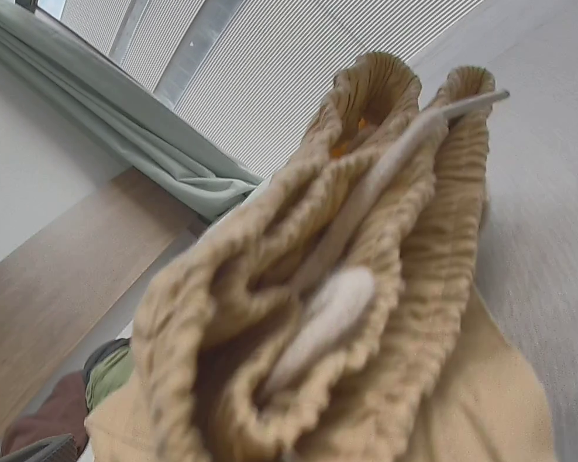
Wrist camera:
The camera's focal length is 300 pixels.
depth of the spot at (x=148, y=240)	112.0 cm.
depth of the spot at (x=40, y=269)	77.4 cm.
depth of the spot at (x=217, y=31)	99.5 cm.
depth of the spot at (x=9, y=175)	88.1 cm.
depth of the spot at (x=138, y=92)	107.0 cm.
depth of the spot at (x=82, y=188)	107.9 cm.
